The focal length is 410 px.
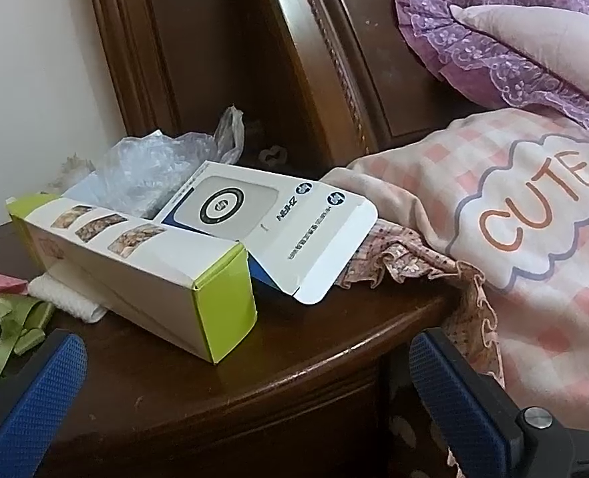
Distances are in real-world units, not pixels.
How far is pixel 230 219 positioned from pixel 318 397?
0.122 m

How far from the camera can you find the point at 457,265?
212mm

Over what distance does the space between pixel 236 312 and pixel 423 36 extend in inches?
13.84

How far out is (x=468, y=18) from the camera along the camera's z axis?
38.8 cm

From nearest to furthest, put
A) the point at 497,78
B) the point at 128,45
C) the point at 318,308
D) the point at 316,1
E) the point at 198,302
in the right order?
1. the point at 198,302
2. the point at 318,308
3. the point at 497,78
4. the point at 316,1
5. the point at 128,45

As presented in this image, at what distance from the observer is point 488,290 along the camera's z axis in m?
0.205

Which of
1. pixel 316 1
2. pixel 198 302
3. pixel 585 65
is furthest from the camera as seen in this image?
pixel 316 1

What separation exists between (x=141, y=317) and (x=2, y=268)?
0.717 feet

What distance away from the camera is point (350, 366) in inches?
8.18

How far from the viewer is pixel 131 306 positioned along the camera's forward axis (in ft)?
0.731

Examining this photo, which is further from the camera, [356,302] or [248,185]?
[248,185]

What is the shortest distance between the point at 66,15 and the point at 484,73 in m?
0.491

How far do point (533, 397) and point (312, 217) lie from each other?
158mm

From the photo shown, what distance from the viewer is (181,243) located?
204mm

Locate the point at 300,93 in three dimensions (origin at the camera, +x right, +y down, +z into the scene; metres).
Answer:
(0.008, -0.138, 0.378)

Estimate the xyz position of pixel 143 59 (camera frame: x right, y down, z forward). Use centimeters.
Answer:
(-17.8, -21.6, 44.1)

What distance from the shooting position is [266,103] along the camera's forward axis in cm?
48.0

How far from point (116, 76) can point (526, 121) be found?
0.443 m

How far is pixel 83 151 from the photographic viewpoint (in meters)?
0.493

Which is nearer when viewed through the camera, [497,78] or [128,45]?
[497,78]

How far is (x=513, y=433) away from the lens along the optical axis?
0.218ft

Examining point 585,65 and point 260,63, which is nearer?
point 585,65

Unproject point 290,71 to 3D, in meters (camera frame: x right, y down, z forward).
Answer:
(-0.001, -0.162, 0.379)
